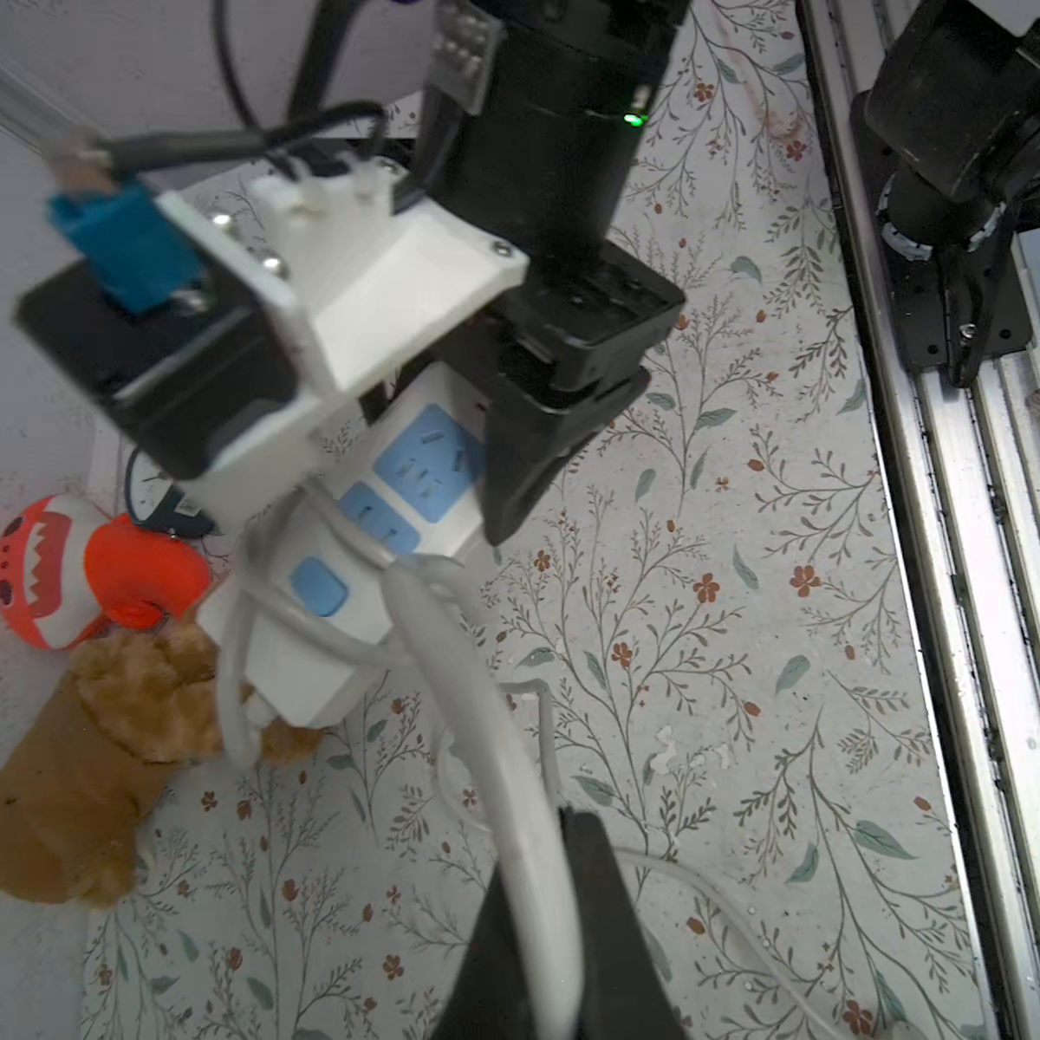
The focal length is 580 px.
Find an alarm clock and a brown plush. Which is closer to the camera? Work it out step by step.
Alarm clock: pixel (156, 503), depth ≈ 50.8 cm
Brown plush: pixel (127, 720), depth ≈ 42.4 cm
Compare the depths: 42.4 < 50.8
Closer to the camera: brown plush
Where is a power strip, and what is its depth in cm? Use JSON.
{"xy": [405, 482], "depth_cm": 18.6}
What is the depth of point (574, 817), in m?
0.08
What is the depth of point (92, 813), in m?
0.43
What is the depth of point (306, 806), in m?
0.48
